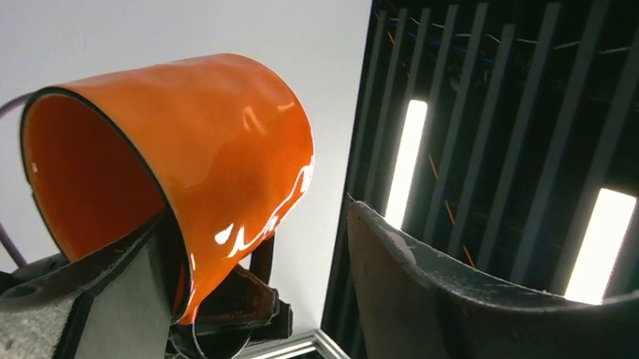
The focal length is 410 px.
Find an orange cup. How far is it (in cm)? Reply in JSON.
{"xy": [181, 136], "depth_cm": 11.7}
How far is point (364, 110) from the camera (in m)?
2.428
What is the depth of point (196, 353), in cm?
18.3
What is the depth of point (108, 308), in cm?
7.5
